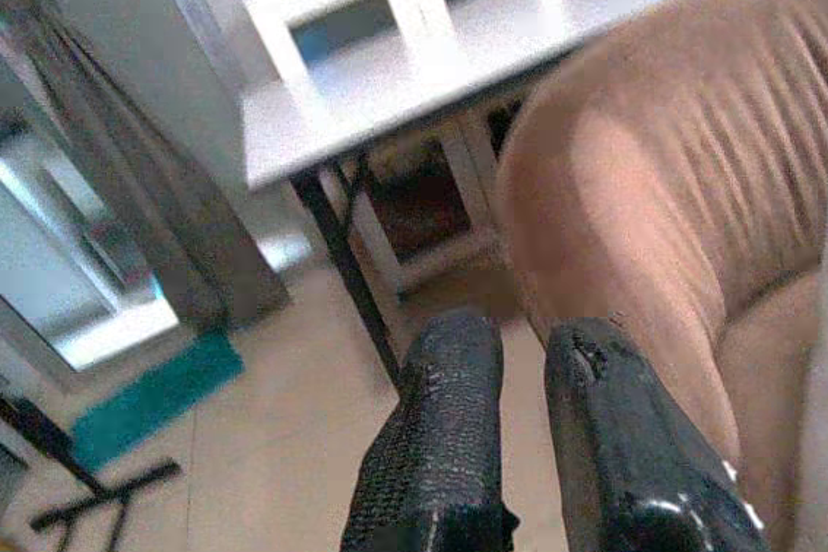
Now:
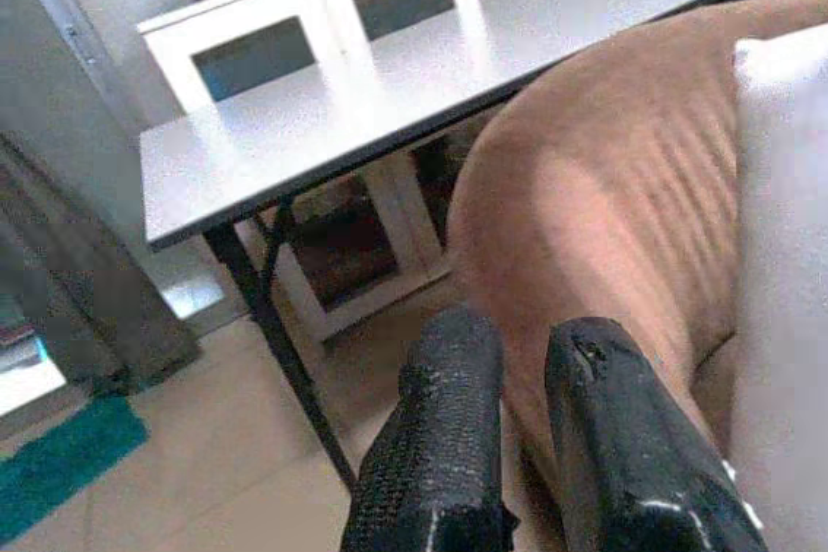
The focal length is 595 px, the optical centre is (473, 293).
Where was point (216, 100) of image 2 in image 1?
[307, 62]
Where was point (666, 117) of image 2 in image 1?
[710, 78]
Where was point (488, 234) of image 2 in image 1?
[527, 185]
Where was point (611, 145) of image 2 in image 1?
[653, 105]
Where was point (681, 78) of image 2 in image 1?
[730, 39]
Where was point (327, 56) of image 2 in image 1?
[407, 18]
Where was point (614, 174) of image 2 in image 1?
[653, 134]
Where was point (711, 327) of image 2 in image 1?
[746, 284]
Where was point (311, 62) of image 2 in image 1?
[393, 24]
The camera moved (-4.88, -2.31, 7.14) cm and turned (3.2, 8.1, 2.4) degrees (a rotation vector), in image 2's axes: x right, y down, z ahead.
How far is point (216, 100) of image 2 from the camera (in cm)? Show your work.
In image 1: (307, 62)
Lens distortion: small
Without the rotation = (307, 62) rotated by (-3.2, -8.1, -2.4) degrees = (207, 98)
Shift in x = 207 - 216 = -9 px, too small to triangulate
Depth by eye ≈ 115.7 cm
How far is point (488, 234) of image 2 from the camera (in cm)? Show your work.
In image 1: (527, 185)
Lens distortion: small
Without the rotation = (527, 185) rotated by (-3.2, -8.1, -2.4) degrees = (439, 219)
Shift in x = 439 - 488 = -49 px
Pixels from centre = 439 - 473 = -34 px
Depth = (focal length × move right - pixels from centre × move ahead) / shift = (595 × (-4.88) - (-34) × 7.14) / (-49) = (-2903.6 - (-242.76)) / (-49) = -2660.84 / (-49) = 54.3 cm
